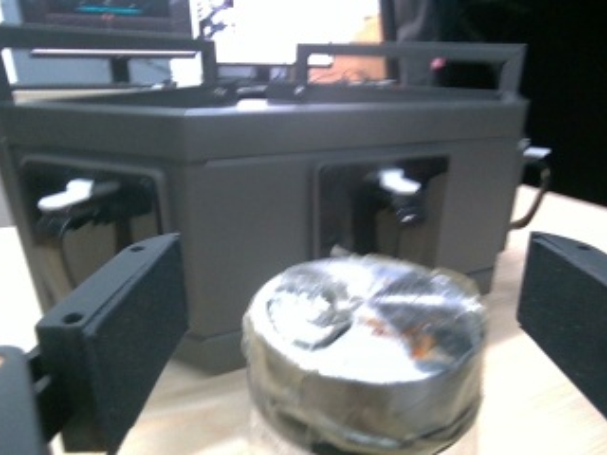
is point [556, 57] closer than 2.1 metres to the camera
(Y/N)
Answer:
Y
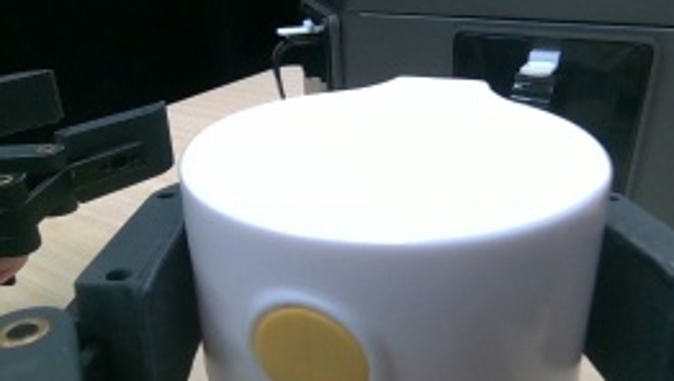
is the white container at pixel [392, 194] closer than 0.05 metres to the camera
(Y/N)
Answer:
N
